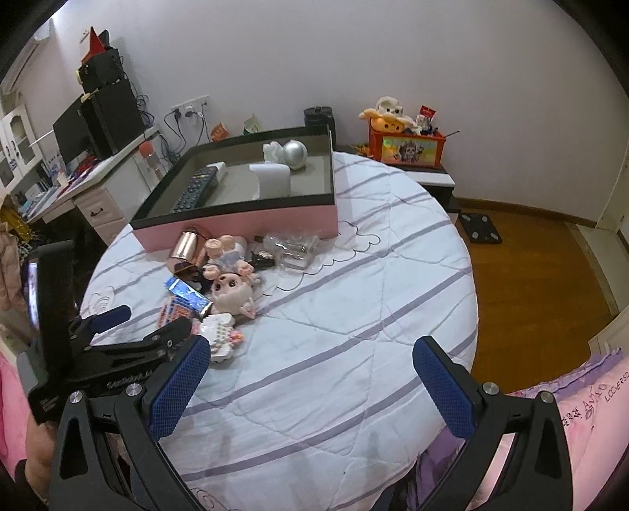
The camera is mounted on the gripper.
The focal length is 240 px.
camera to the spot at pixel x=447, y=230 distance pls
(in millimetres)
264 mm

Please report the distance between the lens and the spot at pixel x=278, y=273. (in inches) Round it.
10 in

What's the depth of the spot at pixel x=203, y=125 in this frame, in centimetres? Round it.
103 cm

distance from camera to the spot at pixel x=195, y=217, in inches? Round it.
10 in

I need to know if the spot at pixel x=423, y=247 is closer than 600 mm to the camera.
Yes

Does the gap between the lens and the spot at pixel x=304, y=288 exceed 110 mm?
Yes

